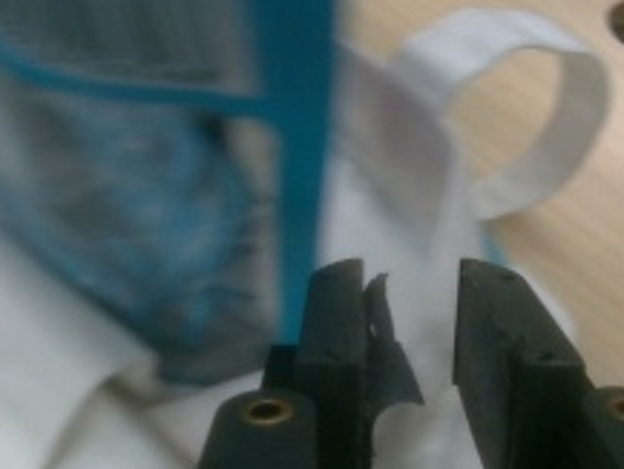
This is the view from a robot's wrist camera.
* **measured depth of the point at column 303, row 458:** 2.4 inches.
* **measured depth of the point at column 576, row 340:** 10.2 inches.
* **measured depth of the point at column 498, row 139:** 12.4 inches.
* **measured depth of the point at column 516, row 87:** 13.1 inches.
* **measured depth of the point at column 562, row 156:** 11.2 inches.
